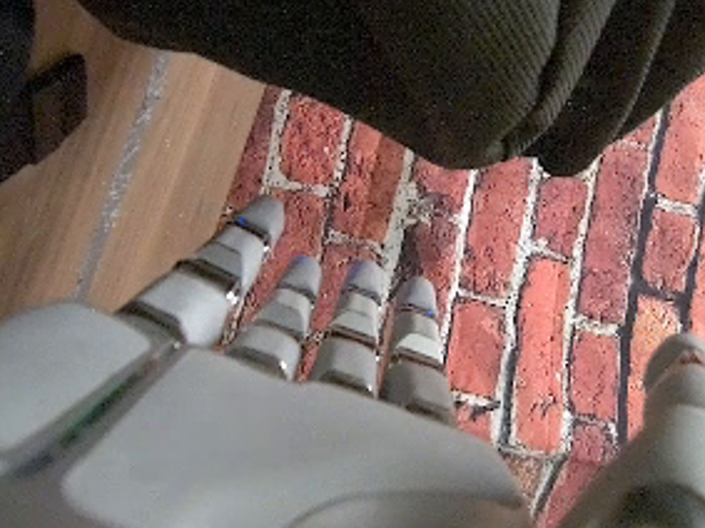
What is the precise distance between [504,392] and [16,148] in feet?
1.507

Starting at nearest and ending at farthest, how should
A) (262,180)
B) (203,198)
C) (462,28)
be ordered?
(462,28) < (203,198) < (262,180)

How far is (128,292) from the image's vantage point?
0.367 meters

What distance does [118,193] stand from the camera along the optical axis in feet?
0.980

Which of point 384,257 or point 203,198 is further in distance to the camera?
point 384,257

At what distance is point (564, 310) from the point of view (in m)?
0.566

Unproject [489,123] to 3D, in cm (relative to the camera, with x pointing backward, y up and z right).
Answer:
(-11.9, 2.9, 3.1)

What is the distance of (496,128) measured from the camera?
0.122 metres

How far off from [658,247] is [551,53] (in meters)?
0.567

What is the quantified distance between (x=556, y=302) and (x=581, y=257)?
5.6 cm

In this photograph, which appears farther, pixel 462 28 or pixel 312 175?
pixel 312 175

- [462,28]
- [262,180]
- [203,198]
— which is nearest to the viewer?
[462,28]

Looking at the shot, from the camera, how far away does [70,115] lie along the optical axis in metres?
0.219

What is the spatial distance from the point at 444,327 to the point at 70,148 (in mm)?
382

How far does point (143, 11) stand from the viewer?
0.124 meters

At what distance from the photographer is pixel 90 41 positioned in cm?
21.9

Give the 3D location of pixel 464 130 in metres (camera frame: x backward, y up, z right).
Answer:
(-0.123, 0.028, 0.026)

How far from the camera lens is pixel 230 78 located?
1.403 ft

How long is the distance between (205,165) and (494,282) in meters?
0.297

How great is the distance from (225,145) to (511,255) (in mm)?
298

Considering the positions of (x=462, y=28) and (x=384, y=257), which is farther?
(x=384, y=257)

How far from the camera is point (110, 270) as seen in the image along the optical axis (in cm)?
32.7

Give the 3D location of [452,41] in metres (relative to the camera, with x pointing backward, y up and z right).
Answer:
(-0.094, 0.036, 0.018)
